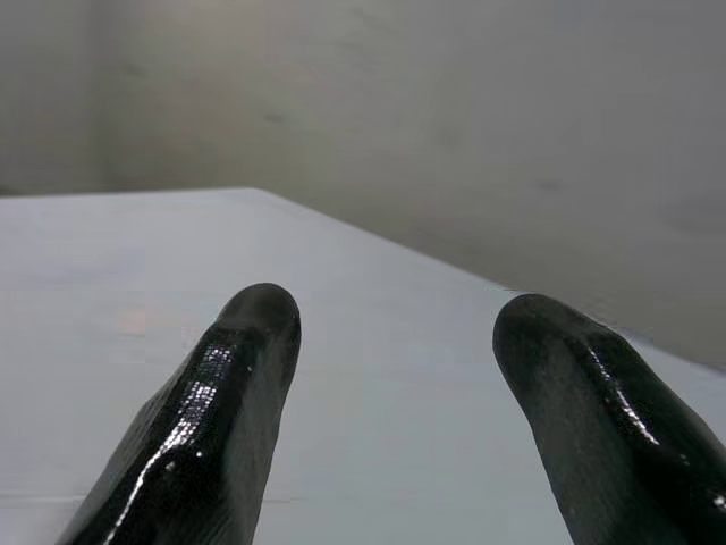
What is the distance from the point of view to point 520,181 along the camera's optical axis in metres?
0.778

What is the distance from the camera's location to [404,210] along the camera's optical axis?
0.858 m

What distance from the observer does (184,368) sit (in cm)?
6.7

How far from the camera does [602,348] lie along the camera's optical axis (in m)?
0.071

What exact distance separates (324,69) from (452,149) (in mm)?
314

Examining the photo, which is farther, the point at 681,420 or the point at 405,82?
the point at 405,82

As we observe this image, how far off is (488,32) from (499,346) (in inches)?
30.92

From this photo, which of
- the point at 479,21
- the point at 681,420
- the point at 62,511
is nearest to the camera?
the point at 681,420

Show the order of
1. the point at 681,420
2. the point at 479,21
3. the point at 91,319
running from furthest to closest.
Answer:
the point at 479,21 → the point at 91,319 → the point at 681,420

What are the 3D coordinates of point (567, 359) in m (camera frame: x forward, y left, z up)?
(0.074, -0.033, -0.015)

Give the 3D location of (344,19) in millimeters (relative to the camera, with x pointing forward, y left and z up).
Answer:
(859, 37, 458)

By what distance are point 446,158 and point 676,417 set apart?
77.4 cm

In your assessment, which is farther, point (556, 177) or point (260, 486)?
point (556, 177)

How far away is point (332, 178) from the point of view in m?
0.949

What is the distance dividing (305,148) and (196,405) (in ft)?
3.175

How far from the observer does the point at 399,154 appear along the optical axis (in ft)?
2.763

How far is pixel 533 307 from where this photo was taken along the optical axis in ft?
0.305

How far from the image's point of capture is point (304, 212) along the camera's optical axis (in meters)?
0.782

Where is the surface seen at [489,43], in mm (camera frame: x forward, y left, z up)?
(756, -205, 365)

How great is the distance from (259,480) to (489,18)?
838 millimetres

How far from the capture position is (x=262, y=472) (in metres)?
0.076

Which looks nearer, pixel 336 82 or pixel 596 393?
pixel 596 393

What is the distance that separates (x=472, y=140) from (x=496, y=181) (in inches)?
3.13
